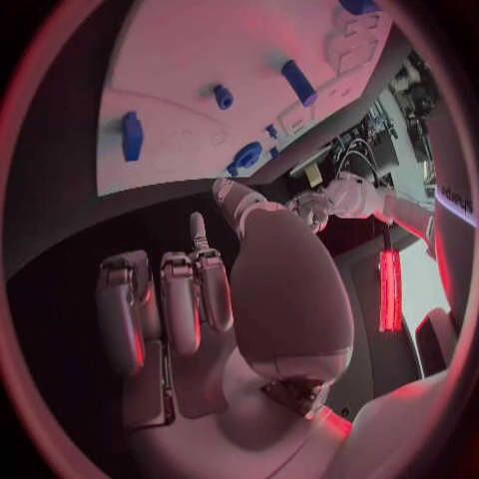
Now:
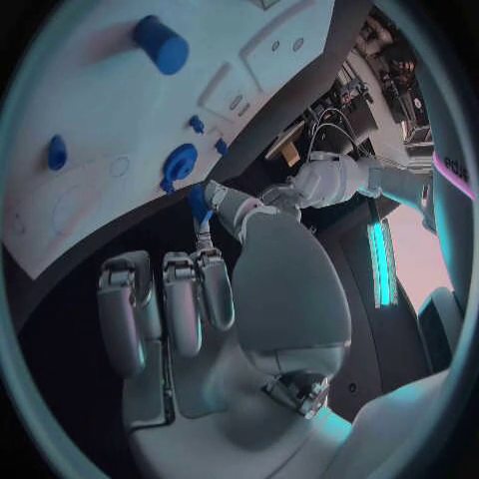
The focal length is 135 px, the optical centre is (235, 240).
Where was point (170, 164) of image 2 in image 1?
[244, 153]
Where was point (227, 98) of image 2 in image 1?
[293, 119]
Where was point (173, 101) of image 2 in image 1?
[269, 110]
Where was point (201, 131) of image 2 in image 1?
[274, 135]
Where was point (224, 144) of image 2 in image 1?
[276, 150]
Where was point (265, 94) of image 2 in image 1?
[314, 121]
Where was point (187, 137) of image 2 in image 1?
[261, 137]
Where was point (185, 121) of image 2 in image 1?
[265, 125]
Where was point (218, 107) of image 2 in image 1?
[286, 123]
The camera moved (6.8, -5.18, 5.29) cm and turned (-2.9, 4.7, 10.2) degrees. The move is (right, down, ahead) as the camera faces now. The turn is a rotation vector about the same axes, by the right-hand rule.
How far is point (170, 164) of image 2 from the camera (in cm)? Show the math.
In image 1: (244, 153)
Lens distortion: too large to triangulate
Depth: about 16.9 cm
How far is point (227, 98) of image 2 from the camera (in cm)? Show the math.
In image 1: (293, 119)
Lens distortion: too large to triangulate
Depth: about 14.0 cm
